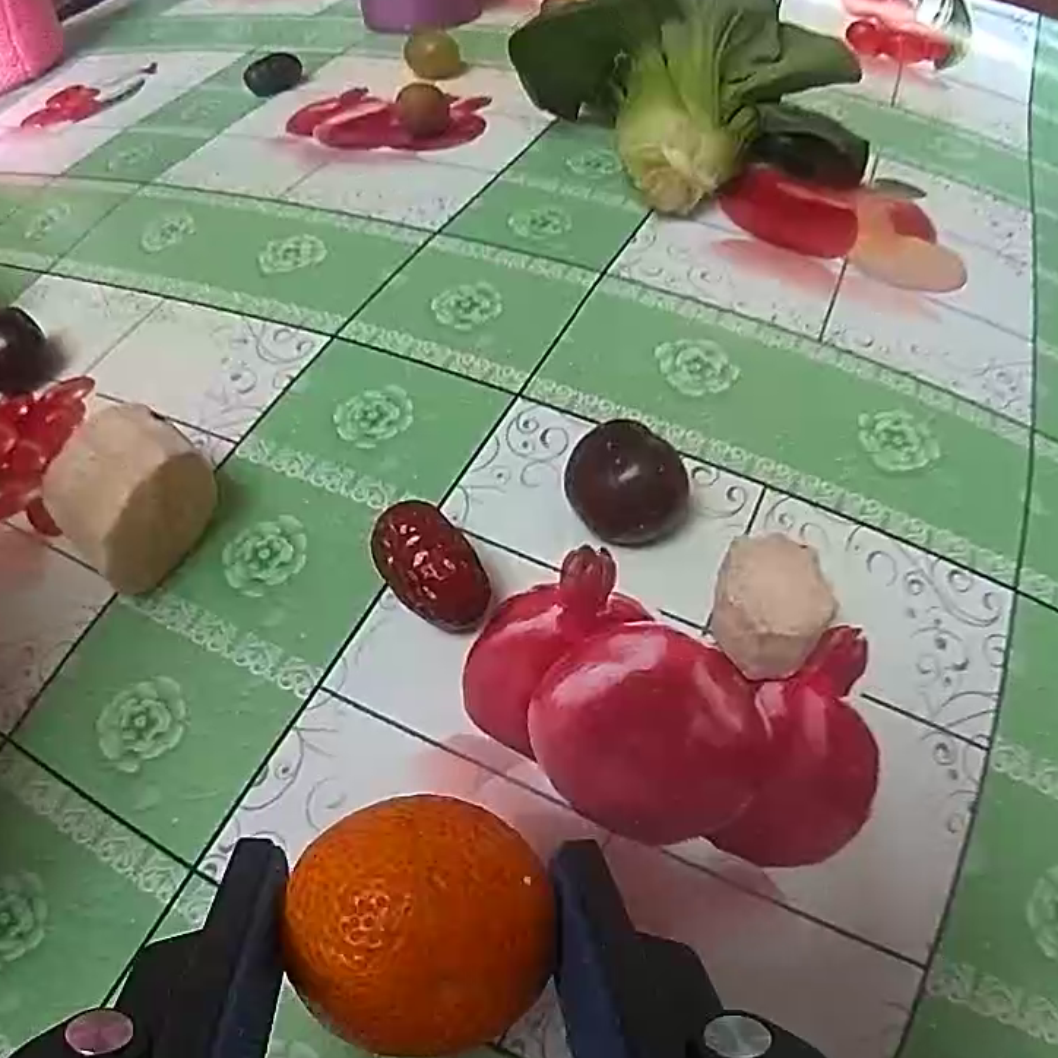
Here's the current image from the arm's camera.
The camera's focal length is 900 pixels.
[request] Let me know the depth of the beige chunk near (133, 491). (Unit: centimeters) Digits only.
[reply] 18.2
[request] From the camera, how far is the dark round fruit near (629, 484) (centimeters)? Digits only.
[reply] 18.5
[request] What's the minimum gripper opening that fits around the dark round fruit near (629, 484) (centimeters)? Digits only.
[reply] 2.8
